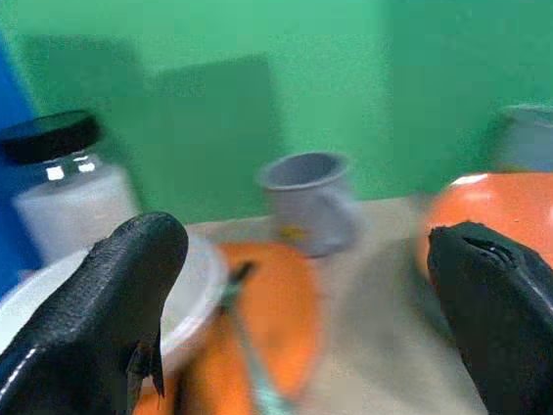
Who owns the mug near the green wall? Can't tell from the photo
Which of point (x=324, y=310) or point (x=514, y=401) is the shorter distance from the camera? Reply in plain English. Should be point (x=514, y=401).
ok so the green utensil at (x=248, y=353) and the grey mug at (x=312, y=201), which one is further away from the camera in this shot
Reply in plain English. The grey mug is the farther one.
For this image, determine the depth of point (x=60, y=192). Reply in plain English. Roughly 15.0 in from the viewpoint.
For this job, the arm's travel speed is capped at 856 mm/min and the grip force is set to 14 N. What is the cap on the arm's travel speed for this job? The arm's travel speed is capped at 856 mm/min.
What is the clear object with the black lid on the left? A bottle or jar
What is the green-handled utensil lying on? It is lying on an orange surface that looks like a plate or board.
